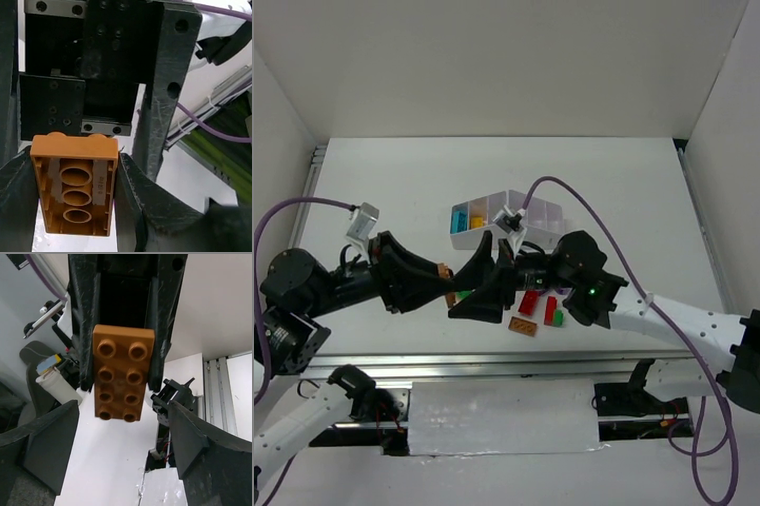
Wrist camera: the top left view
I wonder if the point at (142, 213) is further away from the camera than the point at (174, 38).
no

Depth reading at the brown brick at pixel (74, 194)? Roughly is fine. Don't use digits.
fourteen centimetres

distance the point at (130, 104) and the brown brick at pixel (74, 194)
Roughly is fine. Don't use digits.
nine centimetres

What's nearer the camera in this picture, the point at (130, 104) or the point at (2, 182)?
the point at (2, 182)

